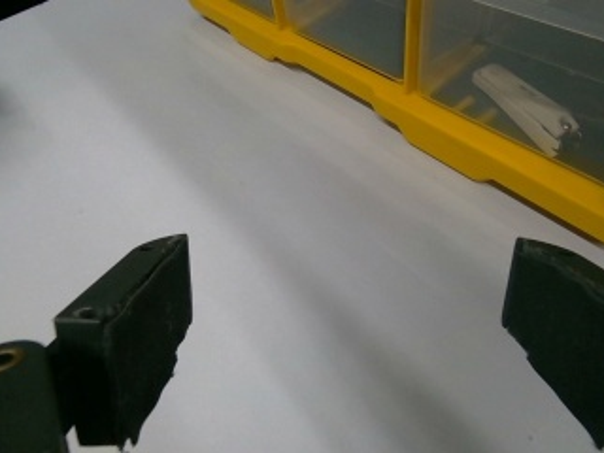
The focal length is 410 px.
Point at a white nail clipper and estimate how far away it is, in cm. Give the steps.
Position in the image: (544, 119)
Opposite edges: (487, 64), (567, 142)
Size in pixels = √((567 − 487)² + (142 − 64)²) = 112 px
Physical size ≈ 4.9 cm
Depth = focal length × physical size / size in pixels = 410 × 4.9 / 112 = 17.9 cm
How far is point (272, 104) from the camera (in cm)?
28.9
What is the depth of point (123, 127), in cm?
30.5
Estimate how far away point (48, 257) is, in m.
0.241
